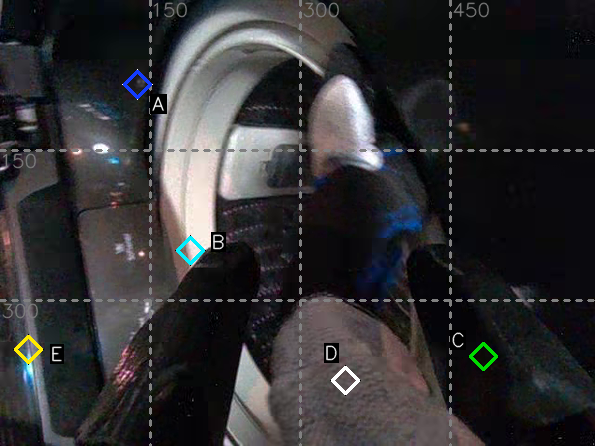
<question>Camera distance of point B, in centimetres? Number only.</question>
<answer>47.3</answer>
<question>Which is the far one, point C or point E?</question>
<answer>point E</answer>
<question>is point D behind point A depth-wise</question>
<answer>no</answer>
